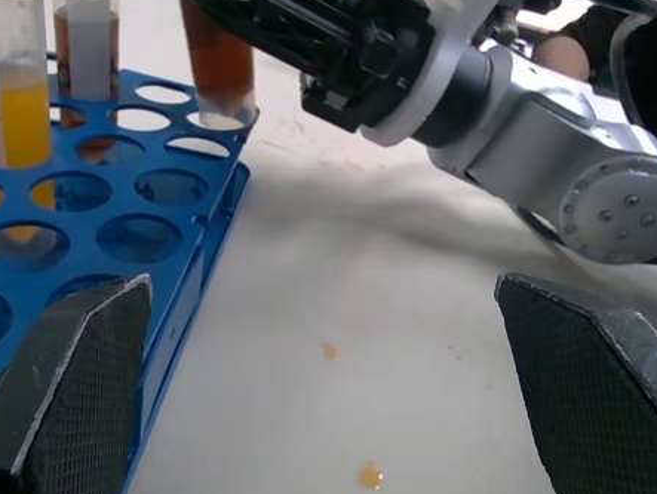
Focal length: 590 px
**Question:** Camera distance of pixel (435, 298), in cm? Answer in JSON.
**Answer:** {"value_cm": 27.2}

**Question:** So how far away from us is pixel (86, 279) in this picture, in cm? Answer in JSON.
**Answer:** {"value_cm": 17.4}

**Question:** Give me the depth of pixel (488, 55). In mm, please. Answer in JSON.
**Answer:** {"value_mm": 270}

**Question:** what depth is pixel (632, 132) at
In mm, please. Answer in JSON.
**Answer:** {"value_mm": 278}

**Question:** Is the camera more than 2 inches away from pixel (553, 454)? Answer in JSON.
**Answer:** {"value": true}

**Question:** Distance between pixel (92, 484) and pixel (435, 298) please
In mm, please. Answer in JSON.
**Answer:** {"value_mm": 215}

